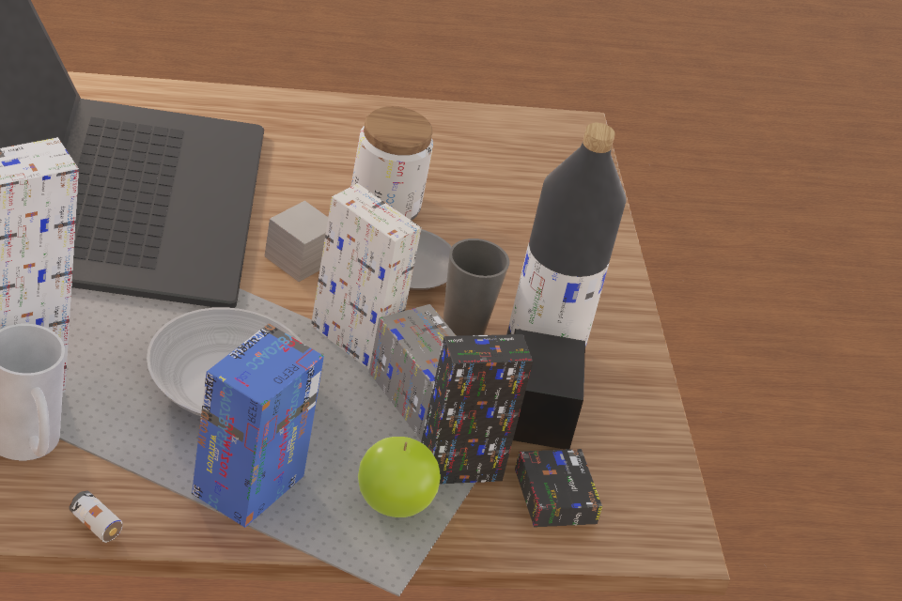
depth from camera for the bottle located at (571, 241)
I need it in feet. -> 7.0 ft
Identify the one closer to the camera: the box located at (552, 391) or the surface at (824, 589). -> the box located at (552, 391)
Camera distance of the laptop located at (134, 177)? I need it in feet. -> 7.8 ft
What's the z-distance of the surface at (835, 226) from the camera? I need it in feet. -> 13.2 ft
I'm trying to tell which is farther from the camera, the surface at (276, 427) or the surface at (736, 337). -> the surface at (736, 337)
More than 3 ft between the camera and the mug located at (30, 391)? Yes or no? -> yes
